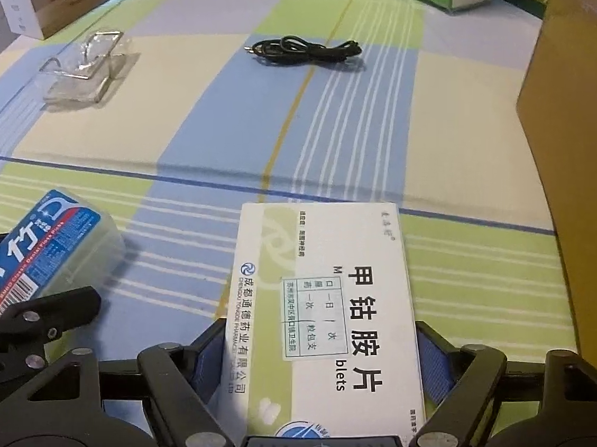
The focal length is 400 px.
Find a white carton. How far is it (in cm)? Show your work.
Pixel: (320, 331)
Edge pixels: (227, 320), (414, 325)
Apparent span = √((414 - 227)² + (325 - 320)²) = 187 px
True span ≈ 6.3 cm
Distance = focal length · true span / apparent span = 400 · 6.3 / 187 = 13.5 cm
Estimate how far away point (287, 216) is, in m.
0.16
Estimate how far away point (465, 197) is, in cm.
21.0
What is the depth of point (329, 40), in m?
0.31
